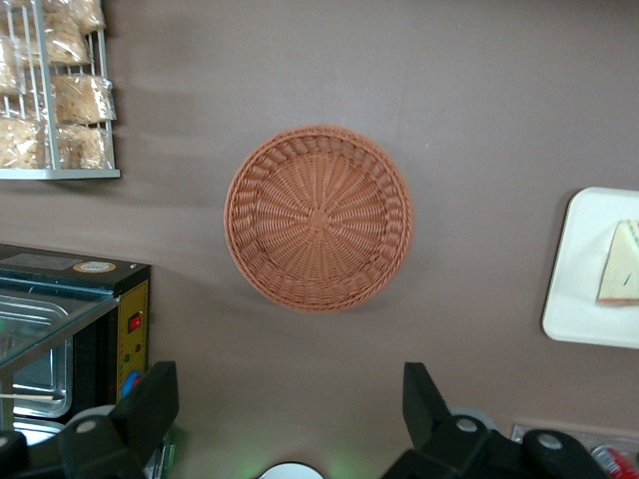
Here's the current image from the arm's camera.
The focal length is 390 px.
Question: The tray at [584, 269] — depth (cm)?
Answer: about 65.1 cm

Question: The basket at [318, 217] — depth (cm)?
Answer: about 63.9 cm

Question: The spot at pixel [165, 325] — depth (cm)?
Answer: about 70.2 cm

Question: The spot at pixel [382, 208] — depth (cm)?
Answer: about 62.9 cm

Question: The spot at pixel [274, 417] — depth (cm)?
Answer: about 73.0 cm

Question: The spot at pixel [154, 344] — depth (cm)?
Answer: about 71.0 cm

